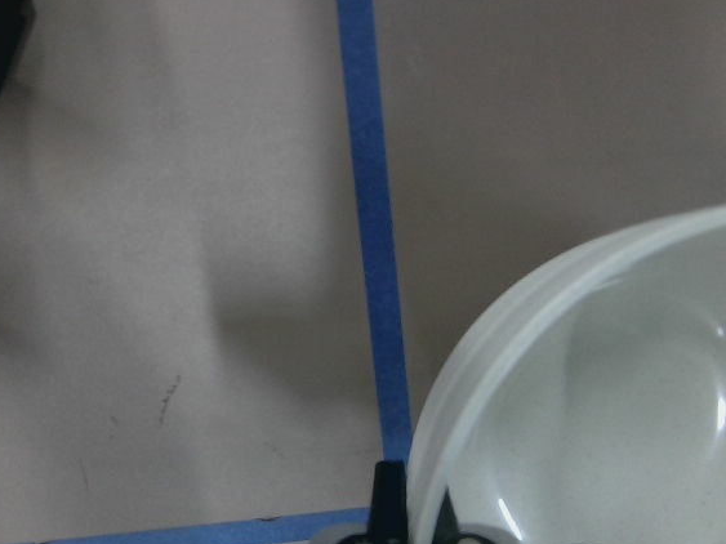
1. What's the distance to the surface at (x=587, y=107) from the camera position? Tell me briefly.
7.0 inches.
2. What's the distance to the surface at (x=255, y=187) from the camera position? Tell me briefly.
6.9 inches.
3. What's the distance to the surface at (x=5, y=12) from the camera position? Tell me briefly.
6.2 inches.
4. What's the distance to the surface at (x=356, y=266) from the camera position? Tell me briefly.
7.2 inches.
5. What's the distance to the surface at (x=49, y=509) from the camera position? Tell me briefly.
7.5 inches.
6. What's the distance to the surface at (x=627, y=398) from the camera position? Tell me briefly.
7.3 inches.
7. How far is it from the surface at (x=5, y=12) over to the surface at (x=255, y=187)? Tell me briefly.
Straight line: 3.1 inches.
